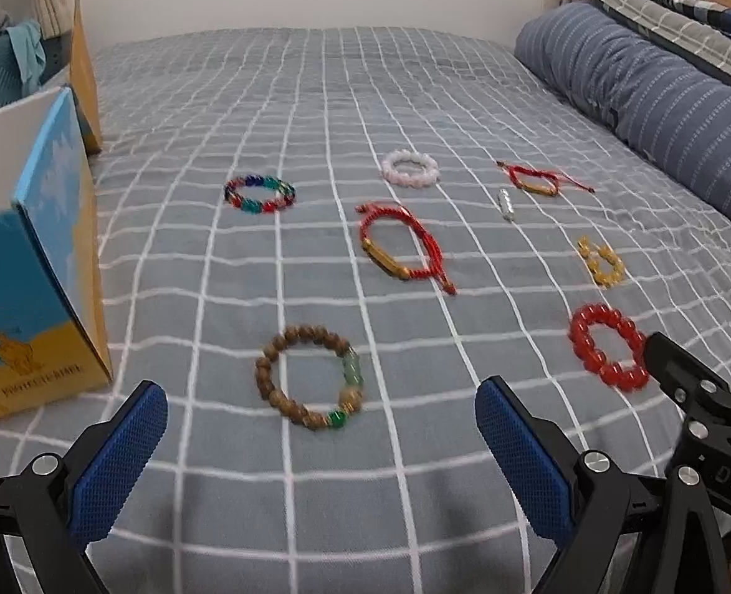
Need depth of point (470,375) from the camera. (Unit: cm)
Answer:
20.0 cm
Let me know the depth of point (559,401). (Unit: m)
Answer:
0.189 m
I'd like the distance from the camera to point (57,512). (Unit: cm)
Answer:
4.6 cm
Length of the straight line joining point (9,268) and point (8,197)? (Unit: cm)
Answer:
24.5 cm
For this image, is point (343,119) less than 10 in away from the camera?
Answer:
no
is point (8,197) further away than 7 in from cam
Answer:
yes
